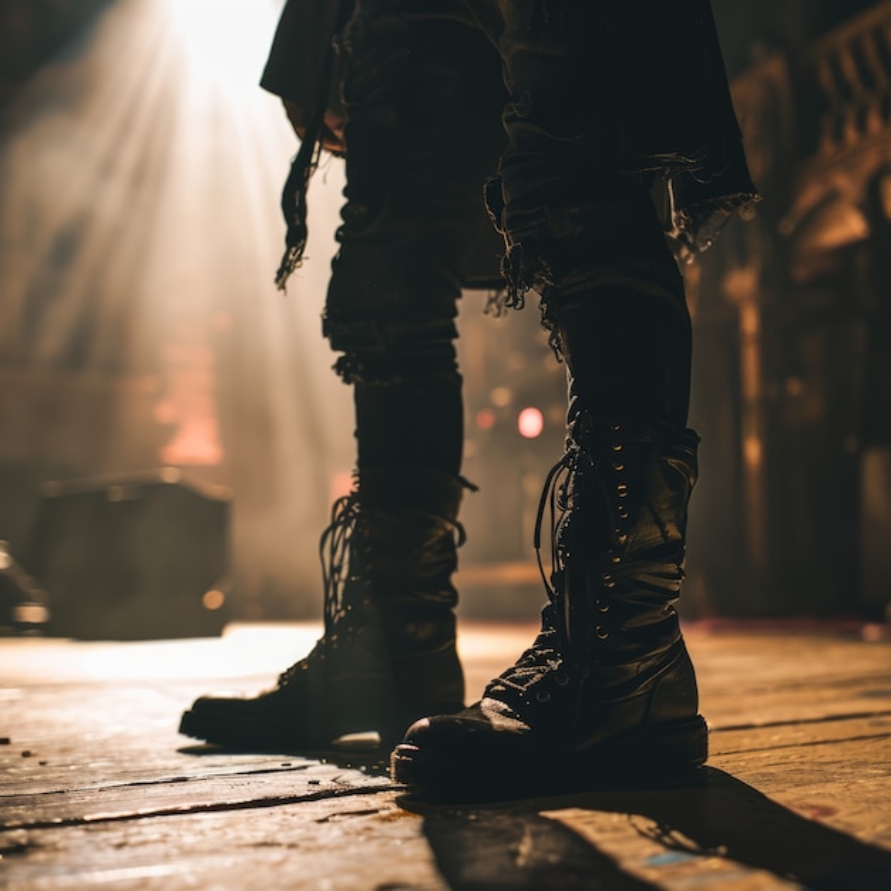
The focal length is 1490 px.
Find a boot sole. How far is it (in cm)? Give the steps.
Pixel: (561, 766)
Edge pixels: (393, 780), (706, 755)
Size in the image = √((706 − 393)² + (780 − 755)²) = 314 px
Real size ≈ 25.2 cm
Depth = focal length × real size / size in the image = 1490 × 25.2 / 314 = 119.6 cm
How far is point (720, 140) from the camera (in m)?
1.291
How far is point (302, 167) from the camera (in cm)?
162.3
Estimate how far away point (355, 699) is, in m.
1.468
